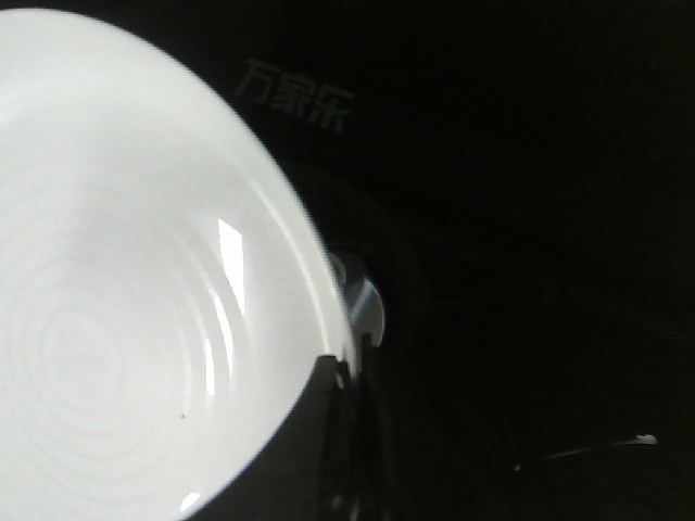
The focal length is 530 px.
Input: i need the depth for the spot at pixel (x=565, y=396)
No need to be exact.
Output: I'd estimate 166mm.
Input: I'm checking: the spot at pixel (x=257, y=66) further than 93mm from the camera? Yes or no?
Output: Yes.
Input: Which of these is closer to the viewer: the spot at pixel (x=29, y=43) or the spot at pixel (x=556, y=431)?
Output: It's the spot at pixel (x=29, y=43).
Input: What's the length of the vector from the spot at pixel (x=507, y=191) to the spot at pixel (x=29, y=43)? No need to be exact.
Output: approx 142mm
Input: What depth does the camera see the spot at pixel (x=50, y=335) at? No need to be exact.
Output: That's 151mm.
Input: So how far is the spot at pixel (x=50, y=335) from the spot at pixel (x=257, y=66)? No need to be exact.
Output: Looks like 115mm.
